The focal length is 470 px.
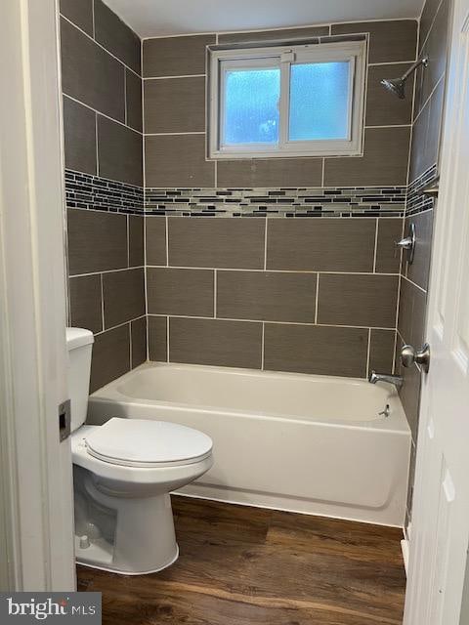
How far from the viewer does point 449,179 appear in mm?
1019

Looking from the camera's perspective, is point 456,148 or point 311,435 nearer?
point 456,148

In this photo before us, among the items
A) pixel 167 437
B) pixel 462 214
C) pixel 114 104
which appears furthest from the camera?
pixel 114 104

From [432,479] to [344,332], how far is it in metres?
1.69

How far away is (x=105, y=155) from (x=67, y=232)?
521mm

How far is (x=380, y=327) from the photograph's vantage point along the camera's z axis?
2.64 metres

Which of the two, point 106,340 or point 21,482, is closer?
point 21,482

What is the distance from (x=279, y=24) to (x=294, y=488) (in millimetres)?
2329

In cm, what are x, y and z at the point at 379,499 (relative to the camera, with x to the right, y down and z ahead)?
(63, 82, 207)

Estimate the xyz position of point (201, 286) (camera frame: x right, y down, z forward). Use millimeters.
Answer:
(-197, -156, 2852)

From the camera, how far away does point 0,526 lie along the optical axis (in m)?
0.71

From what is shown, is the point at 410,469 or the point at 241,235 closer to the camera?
the point at 410,469

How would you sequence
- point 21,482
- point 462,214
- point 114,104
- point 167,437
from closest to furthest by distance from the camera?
point 21,482
point 462,214
point 167,437
point 114,104

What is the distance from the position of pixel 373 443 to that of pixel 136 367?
1455mm

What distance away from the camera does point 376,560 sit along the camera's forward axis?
187 cm

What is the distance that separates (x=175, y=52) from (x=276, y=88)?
0.60m

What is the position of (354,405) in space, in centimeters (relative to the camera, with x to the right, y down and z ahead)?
(67, 52, 267)

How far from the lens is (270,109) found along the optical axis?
105 inches

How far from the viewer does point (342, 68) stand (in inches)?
101

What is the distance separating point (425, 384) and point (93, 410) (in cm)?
168

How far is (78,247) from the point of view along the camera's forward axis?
2.19m

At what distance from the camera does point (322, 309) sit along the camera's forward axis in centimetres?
270

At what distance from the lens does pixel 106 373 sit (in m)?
2.52
